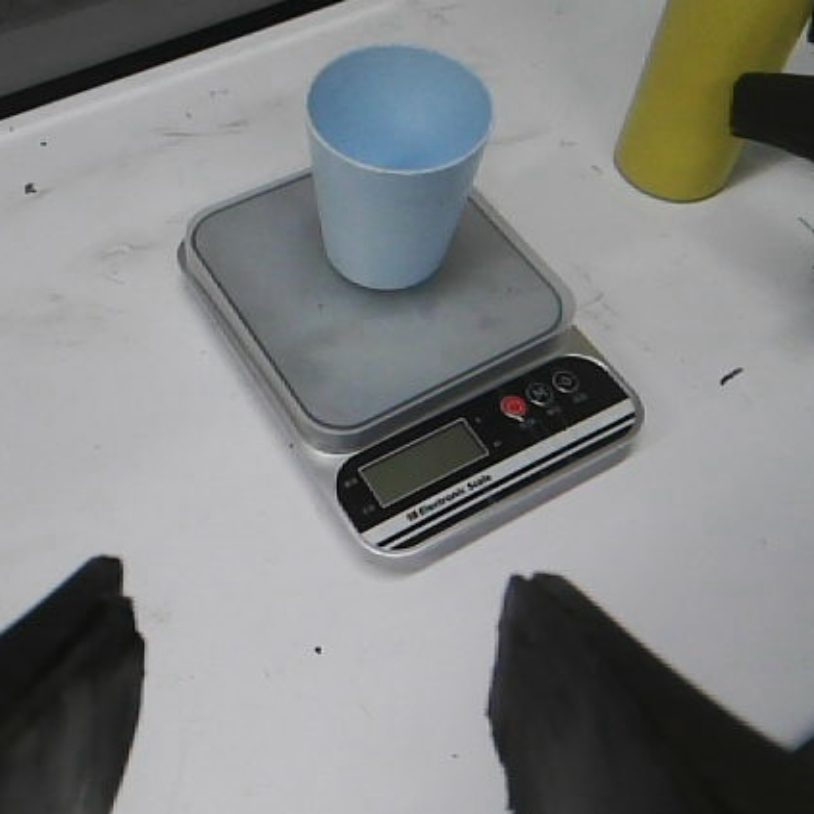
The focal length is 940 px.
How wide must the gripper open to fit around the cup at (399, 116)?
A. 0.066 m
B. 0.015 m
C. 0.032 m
A
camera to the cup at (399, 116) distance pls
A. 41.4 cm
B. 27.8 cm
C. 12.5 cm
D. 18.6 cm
A
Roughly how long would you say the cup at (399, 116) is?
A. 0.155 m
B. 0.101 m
B
